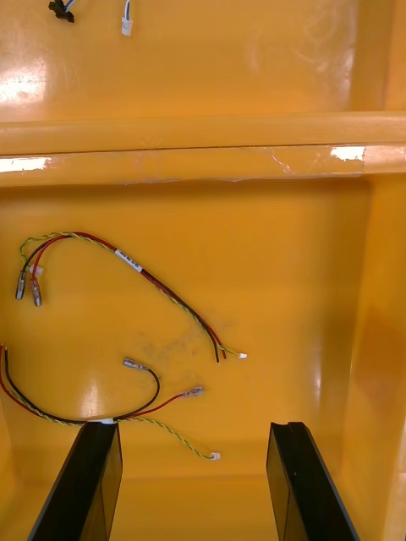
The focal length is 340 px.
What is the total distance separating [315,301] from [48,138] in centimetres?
21.3

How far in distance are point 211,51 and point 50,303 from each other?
210mm

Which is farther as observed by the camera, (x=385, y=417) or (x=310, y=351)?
(x=310, y=351)

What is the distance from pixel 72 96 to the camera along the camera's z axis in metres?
0.217

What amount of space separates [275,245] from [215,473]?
0.219m

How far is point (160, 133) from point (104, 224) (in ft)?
0.311

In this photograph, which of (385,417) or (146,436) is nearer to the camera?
(385,417)

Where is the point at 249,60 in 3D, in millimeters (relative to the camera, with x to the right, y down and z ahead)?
(35, -136, 214)

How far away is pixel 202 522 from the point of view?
27.4cm

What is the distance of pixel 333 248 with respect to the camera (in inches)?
9.84

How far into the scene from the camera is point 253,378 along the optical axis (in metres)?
0.279

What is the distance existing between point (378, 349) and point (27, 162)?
0.255 metres

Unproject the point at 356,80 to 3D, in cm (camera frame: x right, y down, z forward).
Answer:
(10.7, -12.6, 22.0)

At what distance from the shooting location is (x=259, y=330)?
267 mm

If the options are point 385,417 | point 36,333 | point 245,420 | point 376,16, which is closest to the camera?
point 376,16

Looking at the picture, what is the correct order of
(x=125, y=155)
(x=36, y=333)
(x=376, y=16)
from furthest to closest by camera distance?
(x=36, y=333)
(x=376, y=16)
(x=125, y=155)

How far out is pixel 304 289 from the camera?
0.258 m

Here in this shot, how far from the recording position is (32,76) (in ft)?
0.700

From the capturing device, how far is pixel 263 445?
299 mm

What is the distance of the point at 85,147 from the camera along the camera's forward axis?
0.168m

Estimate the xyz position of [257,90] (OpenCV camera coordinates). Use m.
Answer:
(0.041, -0.119, 0.219)

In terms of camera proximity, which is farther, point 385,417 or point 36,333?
point 36,333

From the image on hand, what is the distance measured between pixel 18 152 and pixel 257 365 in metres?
0.225
